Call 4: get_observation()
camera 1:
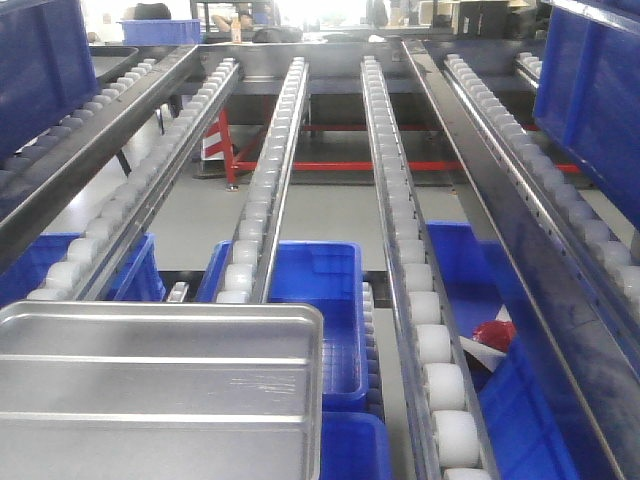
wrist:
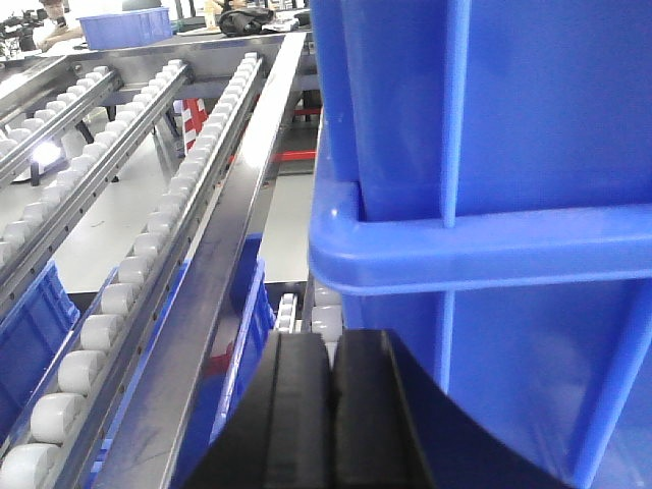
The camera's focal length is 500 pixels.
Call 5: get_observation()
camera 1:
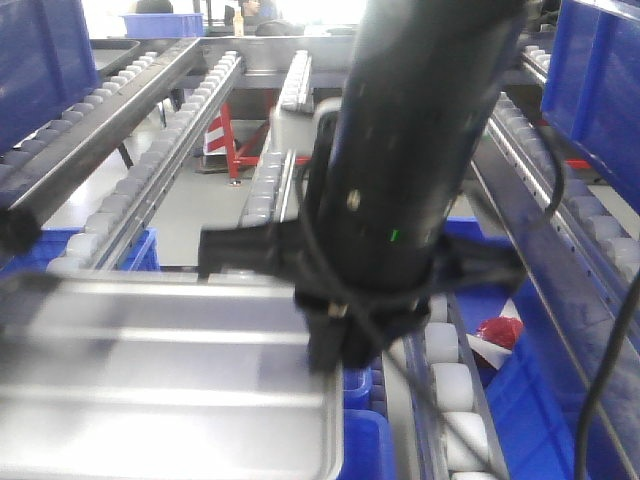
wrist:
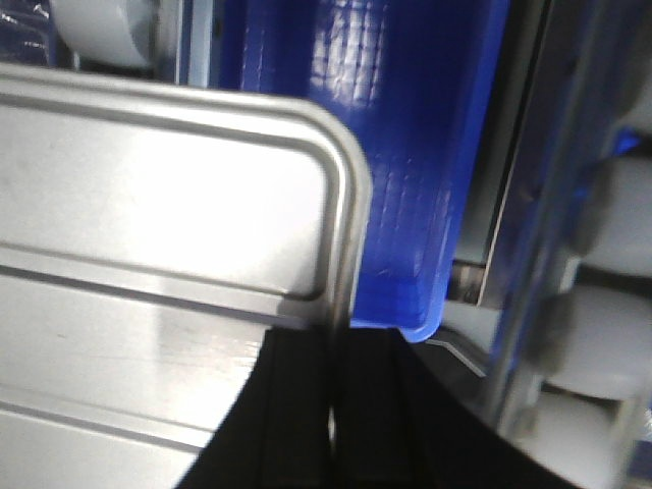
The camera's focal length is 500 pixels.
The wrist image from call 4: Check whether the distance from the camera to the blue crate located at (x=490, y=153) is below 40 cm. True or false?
true

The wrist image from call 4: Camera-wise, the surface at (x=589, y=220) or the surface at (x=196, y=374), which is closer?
the surface at (x=589, y=220)

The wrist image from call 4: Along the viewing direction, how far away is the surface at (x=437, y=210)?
18.3 cm

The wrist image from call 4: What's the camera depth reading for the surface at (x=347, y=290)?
16.9 cm

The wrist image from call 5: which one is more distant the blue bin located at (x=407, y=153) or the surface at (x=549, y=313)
the blue bin located at (x=407, y=153)

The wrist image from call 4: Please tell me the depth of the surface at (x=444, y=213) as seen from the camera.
17.4 cm

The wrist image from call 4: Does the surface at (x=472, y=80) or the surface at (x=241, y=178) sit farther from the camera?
the surface at (x=241, y=178)

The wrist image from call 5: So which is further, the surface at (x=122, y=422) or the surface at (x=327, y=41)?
the surface at (x=327, y=41)

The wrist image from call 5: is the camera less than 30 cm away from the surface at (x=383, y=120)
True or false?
false

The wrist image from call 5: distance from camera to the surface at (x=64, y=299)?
13.1 cm

